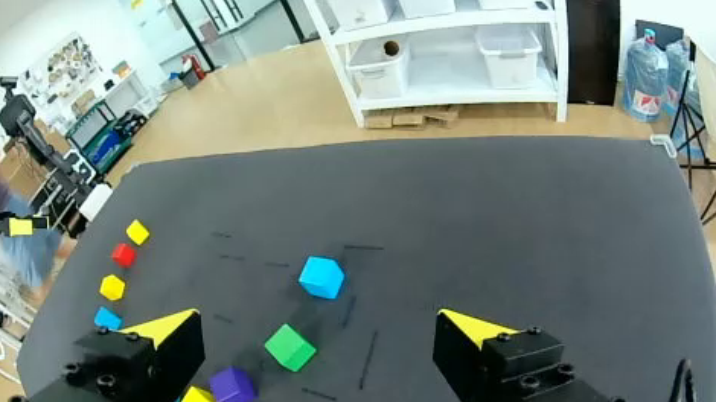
Is it wrong to say that the red cube seen at (125, 255) sits right of the purple cube seen at (233, 389) from the camera's point of view?
A: no
B: yes
B
When the wrist drifts left in the image from above the red cube seen at (125, 255), is it going away from or toward the green cube seen at (287, 346)?
A: toward
B: away from
B
